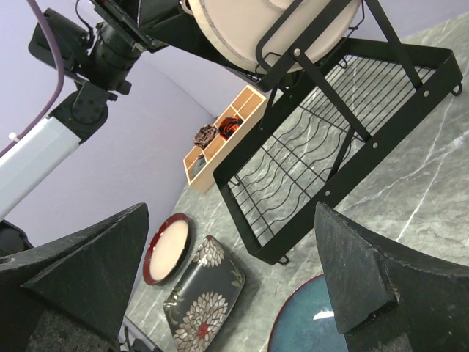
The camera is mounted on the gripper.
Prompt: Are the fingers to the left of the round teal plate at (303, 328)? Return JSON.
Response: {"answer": true}

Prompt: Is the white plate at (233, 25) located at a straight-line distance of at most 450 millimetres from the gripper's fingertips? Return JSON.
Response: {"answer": true}

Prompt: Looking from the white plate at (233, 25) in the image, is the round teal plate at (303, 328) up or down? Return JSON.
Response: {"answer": "down"}

